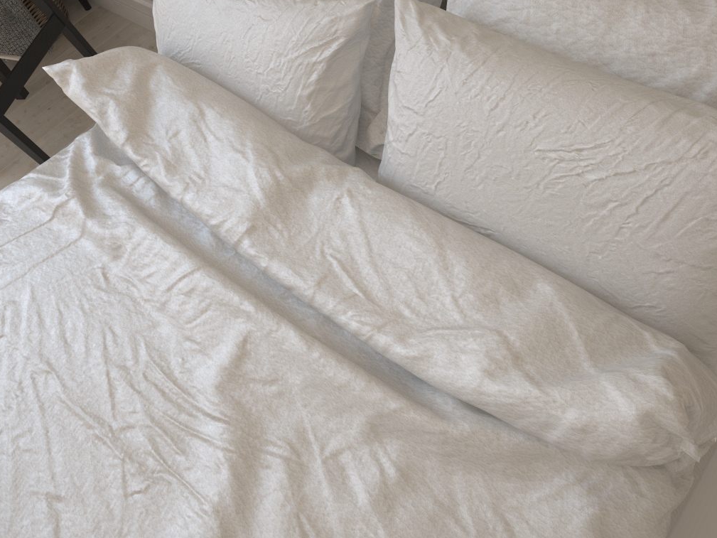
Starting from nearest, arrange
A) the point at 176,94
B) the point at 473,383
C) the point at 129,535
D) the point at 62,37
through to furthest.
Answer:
1. the point at 473,383
2. the point at 129,535
3. the point at 176,94
4. the point at 62,37

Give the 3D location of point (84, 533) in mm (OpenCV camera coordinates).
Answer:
(-327, 313, 785)

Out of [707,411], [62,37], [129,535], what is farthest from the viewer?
[62,37]

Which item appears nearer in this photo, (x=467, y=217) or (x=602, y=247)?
(x=602, y=247)

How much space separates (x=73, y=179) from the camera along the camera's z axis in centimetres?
107

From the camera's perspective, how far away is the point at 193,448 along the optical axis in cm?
81

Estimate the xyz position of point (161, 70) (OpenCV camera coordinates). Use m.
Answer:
(-0.34, -0.34, 1.05)

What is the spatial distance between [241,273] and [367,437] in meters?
0.31

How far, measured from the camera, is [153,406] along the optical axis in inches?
33.6

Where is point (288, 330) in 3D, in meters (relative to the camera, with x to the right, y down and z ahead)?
(-0.09, 0.08, 0.80)

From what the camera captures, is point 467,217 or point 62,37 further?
point 62,37

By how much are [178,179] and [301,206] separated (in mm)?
223

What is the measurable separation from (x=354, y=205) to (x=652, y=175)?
1.24 ft

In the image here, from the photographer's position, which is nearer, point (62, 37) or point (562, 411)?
point (562, 411)

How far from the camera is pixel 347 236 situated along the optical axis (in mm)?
853

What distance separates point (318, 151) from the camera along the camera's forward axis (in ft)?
3.13

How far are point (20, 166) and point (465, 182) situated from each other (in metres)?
1.64

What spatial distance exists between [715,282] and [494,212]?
0.25 metres

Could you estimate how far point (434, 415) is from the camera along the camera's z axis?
2.35 feet

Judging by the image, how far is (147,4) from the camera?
199 cm

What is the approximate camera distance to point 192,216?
1.01 meters

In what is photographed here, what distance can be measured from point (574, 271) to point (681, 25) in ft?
0.99

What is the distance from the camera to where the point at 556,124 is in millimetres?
693
